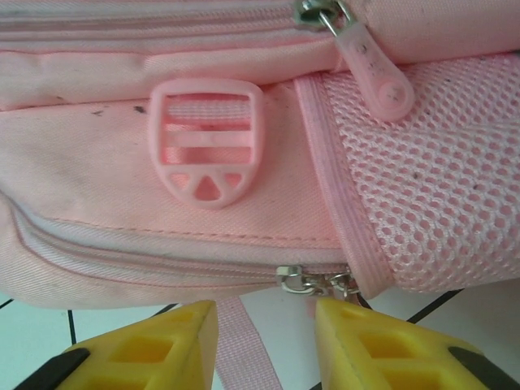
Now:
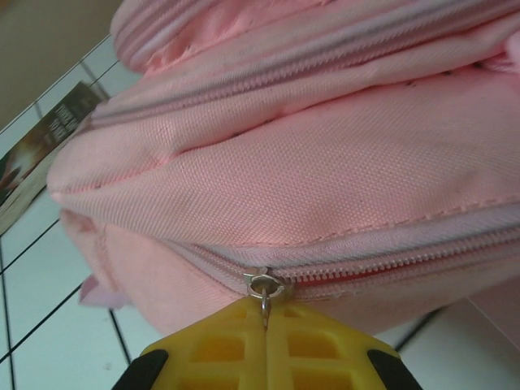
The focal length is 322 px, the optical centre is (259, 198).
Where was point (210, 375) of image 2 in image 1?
on the gripper
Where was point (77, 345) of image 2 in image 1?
[32, 333]
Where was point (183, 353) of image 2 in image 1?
on the gripper
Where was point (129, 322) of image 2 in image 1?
[83, 322]
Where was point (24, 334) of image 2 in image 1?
out of view
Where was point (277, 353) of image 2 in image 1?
on the gripper
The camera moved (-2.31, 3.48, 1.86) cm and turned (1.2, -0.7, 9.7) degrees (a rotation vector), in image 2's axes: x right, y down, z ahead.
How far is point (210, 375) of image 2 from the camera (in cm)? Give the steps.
Same point in image 1: it moves with the camera, so can't triangulate
Depth by eye ≈ 5.8 cm
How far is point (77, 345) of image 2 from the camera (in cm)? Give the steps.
Same point in image 1: (32, 333)
Lens distortion: small
Corrected for the turn = (32, 333) rotated by (-1.2, 0.7, -9.7) degrees = (62, 376)
Shift in y = 376 - 345 = 31 px
Pixels from centre = 376 - 198 = 178 px
Depth = (focal length × move down - pixels from centre × move ahead) / shift = (322 × 3.48 - 178 × 1.86) / 31 = (1120.56 - 331.08) / 31 = 789.48 / 31 = 25.5 cm
